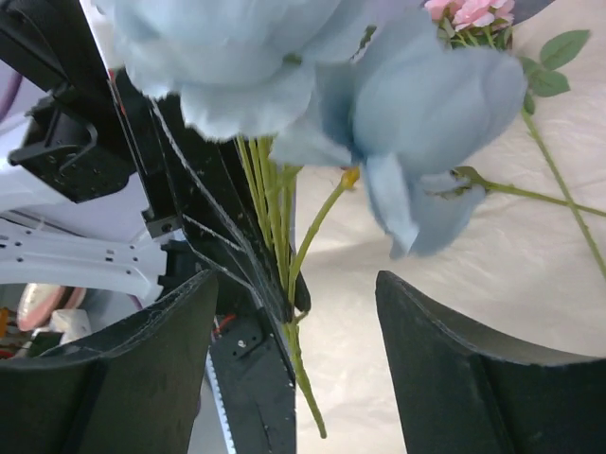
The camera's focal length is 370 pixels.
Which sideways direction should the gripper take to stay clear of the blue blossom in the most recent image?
left
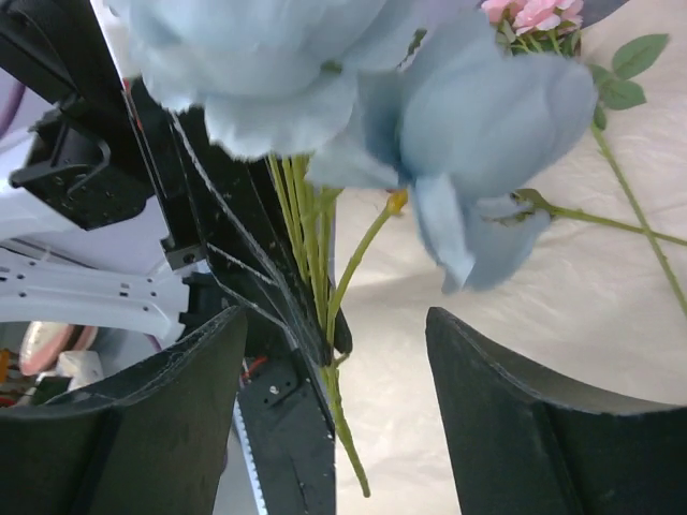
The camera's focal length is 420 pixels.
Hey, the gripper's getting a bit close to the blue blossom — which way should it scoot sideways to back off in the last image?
left
